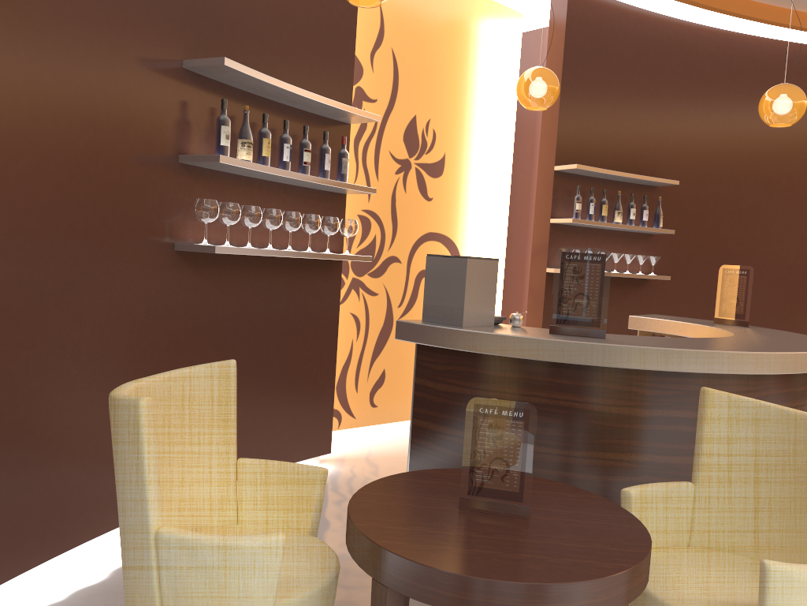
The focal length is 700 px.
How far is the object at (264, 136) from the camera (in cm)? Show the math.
Edges: (265, 113), (263, 165)
Physical size ≈ 27.7 cm
Apparent size = sqrt((265 - 263)^2 + (165 - 113)^2) = 52 px
Depth = focal length * physical size / apparent size = 700 * 27.7 / 52 = 372.9 cm
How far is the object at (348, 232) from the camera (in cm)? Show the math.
Edges: (350, 218), (347, 254)
Physical size ≈ 22.5 cm
Apparent size = sqrt((350 - 347)^2 + (254 - 218)^2) = 36 px
Depth = focal length * physical size / apparent size = 700 * 22.5 / 36 = 437.5 cm
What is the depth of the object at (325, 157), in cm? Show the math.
Edges: (326, 130), (323, 178)
Physical size ≈ 28.2 cm
Apparent size = sqrt((326 - 323)^2 + (178 - 130)^2) = 48 px
Depth = focal length * physical size / apparent size = 700 * 28.2 / 48 = 411.2 cm
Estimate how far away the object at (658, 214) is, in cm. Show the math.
Edges: (659, 196), (658, 228)
Physical size ≈ 29.5 cm
Apparent size = sqrt((659 - 658)^2 + (228 - 196)^2) = 32 px
Depth = focal length * physical size / apparent size = 700 * 29.5 / 32 = 645.3 cm
